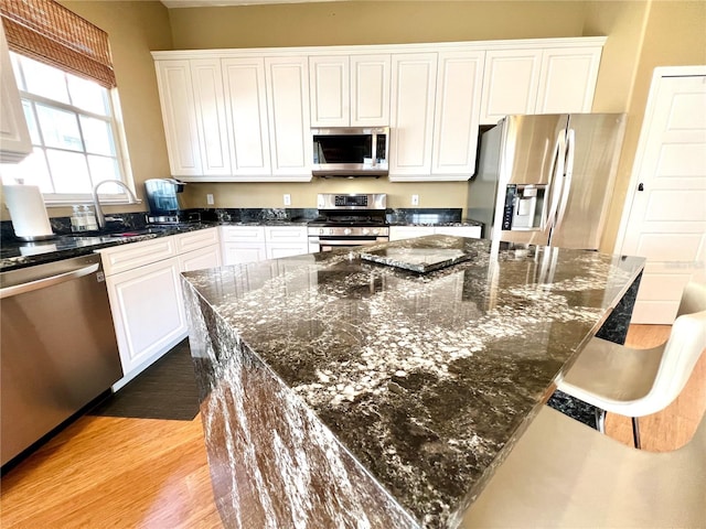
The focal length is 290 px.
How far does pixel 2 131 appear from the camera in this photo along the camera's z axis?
1.40m

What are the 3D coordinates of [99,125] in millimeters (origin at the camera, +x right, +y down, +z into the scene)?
(-2120, -1168, 2414)

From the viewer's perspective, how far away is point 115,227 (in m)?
2.37

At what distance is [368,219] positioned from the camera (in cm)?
313

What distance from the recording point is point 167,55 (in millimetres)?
2848

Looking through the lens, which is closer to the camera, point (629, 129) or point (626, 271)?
point (626, 271)

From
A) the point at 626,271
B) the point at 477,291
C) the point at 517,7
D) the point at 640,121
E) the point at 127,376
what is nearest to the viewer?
the point at 477,291

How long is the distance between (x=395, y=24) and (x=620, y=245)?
121 inches

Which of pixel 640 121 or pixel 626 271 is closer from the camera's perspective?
pixel 626 271

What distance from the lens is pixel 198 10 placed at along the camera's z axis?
9.99 ft

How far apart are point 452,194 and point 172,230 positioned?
2.82 metres

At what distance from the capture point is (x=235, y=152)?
10.0 ft

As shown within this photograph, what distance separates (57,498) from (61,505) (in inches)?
1.9

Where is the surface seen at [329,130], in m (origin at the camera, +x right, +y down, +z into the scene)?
(-0.23, -1.33, 2.85)

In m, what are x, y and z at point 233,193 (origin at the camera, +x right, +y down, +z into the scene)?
(-1.43, -0.85, 3.45)

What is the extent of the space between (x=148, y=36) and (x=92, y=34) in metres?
0.75

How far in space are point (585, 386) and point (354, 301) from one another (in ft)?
2.43

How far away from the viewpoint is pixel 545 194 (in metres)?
2.48

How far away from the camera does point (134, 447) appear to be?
1408 mm

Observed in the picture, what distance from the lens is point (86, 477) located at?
127cm

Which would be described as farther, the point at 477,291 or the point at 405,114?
the point at 405,114

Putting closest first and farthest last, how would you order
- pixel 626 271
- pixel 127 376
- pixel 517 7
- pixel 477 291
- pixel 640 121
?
pixel 477 291 → pixel 626 271 → pixel 127 376 → pixel 640 121 → pixel 517 7

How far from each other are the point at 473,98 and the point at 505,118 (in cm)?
55
